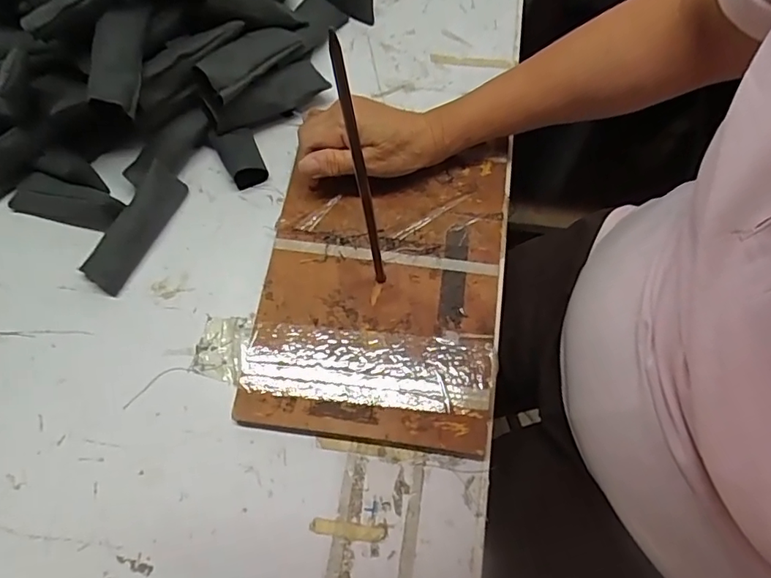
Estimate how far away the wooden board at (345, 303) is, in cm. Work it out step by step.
Edges: (480, 145), (480, 459)
Real size ≈ 24.0 cm
Size in pixels = 459 - 145 = 314 px
Focal length ≈ 540 px
Depth = focal length × real size / size in pixels = 540 × 24.0 / 314 = 41.3 cm
